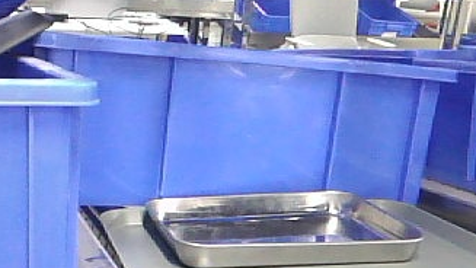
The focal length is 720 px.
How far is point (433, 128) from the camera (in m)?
0.93
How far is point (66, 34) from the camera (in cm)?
69.0
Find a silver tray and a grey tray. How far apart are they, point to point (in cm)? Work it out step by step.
Silver tray: pixel (319, 227), depth ≈ 74.5 cm
Grey tray: pixel (451, 252), depth ≈ 68.8 cm
Gap across the image ≈ 11.4 cm
Depth gap = 74.5 - 68.8 = 5.7 cm
Straight-line distance = sqrt(gap across the image^2 + depth gap^2) = sqrt(11.4^2 + 5.7^2) = 12.7 cm
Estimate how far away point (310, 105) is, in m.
0.81
